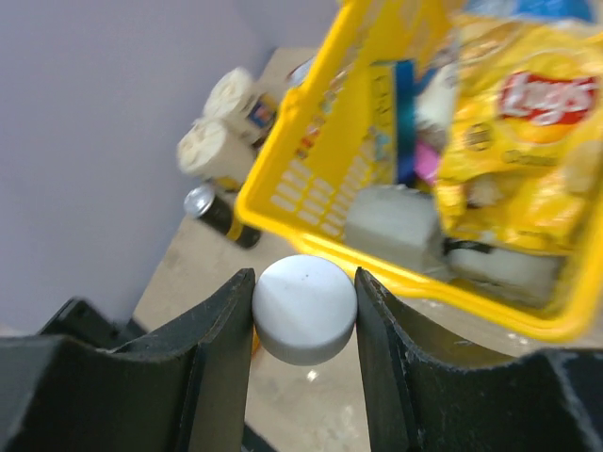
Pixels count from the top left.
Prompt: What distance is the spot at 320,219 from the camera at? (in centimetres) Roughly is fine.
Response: Approx. 49 cm.

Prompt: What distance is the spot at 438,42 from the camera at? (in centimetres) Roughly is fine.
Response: Approx. 57 cm.

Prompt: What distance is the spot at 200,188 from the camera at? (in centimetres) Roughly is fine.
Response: Approx. 59 cm.

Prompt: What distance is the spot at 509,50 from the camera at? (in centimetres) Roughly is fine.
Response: Approx. 32 cm.

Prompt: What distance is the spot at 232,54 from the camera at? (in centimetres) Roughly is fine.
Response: Approx. 84 cm.

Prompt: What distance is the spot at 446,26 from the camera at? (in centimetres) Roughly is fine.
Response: Approx. 56 cm.

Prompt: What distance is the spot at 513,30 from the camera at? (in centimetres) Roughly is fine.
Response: Approx. 32 cm.

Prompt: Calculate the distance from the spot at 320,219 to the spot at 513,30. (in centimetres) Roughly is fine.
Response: Approx. 28 cm.

